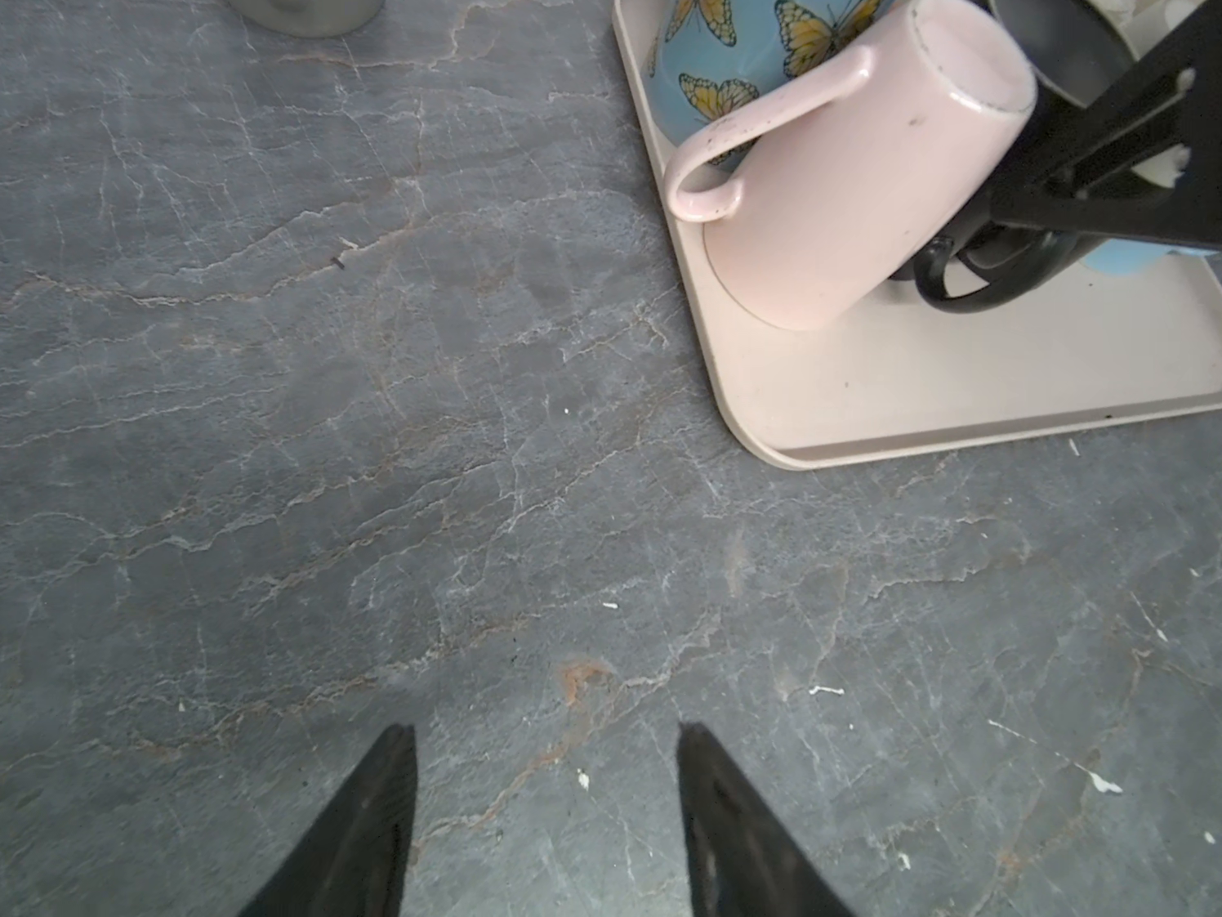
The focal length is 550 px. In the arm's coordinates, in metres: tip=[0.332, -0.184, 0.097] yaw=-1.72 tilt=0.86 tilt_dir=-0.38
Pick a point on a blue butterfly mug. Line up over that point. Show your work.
Blue butterfly mug: pixel (747, 20)
Going straight down, the gripper lands at: (468, 711)
Error right in the image: about 0.091 m
Error up in the image: about 0.239 m
Image right, in the arm's axes = (cos(yaw), sin(yaw)) = (cos(-1.72), sin(-1.72)) = (-0.149, -0.989)
Image up, in the arm's axes = (-sin(yaw), cos(yaw)) = (0.989, -0.149)
Move = error right * image right + error up * image up = 0.091 * (-0.149, -0.989) + 0.239 * (0.989, -0.149) = (0.223, -0.126) m
Goal = tip + move = (0.332, -0.184) + (0.223, -0.126) = (0.555, -0.310) m
Distance to move = sqrt(0.223^2 + (-0.126)^2) = 0.256 m
Lined up before the move (within 0.02 m)? 0.256 >= 0.02, so no
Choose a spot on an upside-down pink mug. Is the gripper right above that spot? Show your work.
Upside-down pink mug: pixel (873, 174)
Going straight down, the gripper lands at: (468, 711)
Error right in the image: about 0.123 m
Error up in the image: about 0.162 m
Image right, in the arm's axes = (cos(yaw), sin(yaw)) = (cos(-1.72), sin(-1.72)) = (-0.149, -0.989)
Image up, in the arm's axes = (-sin(yaw), cos(yaw)) = (0.989, -0.149)
Move = error right * image right + error up * image up = 0.123 * (-0.149, -0.989) + 0.162 * (0.989, -0.149) = (0.142, -0.146) m
Goal = tip + move = (0.332, -0.184) + (0.142, -0.146) = (0.474, -0.330) m
Distance to move = sqrt(0.142^2 + (-0.146)^2) = 0.204 m
Lined up (within 0.02 m)? 0.204 >= 0.02, so no
